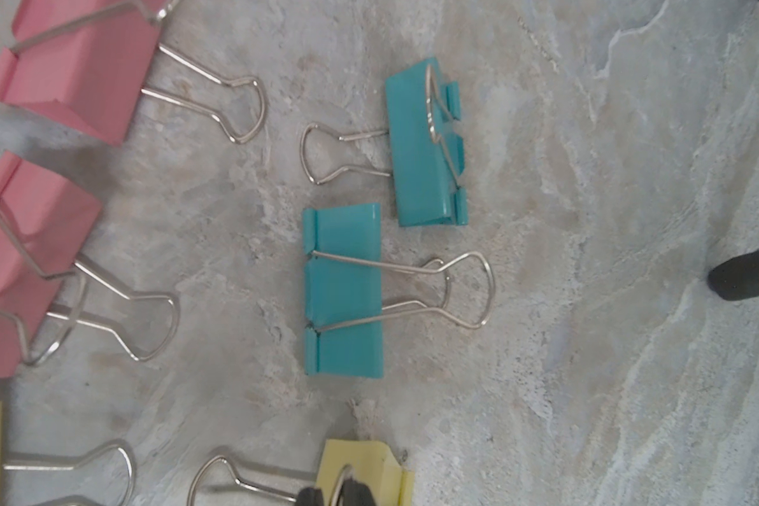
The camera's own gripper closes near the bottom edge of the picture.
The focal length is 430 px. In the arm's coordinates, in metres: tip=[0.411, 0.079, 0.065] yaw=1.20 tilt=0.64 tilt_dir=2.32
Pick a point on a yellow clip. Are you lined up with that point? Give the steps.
Yellow clip: at (367, 466)
Spot straight below the gripper: (287, 440)
Gap right in the image ~ 0.025 m
Gap up in the image ~ -0.007 m
Image right, in the arm's axes = (cos(yaw), sin(yaw)) = (cos(1.20), sin(1.20)) = (0.362, 0.932)
Image up, in the arm's axes = (-sin(yaw), cos(yaw)) = (-0.932, 0.362)
Move = gap right * image right + gap up * image up = 0.025 * (0.362, 0.932) + (-0.007) * (-0.932, 0.362) = (0.016, 0.021) m
Target = tip + move = (0.411, 0.079) + (0.016, 0.021) = (0.427, 0.100) m
Length of the move = sqrt(0.016**2 + 0.021**2) = 0.026 m
Lined up (within 0.02 m)? 0.026 >= 0.02, so no
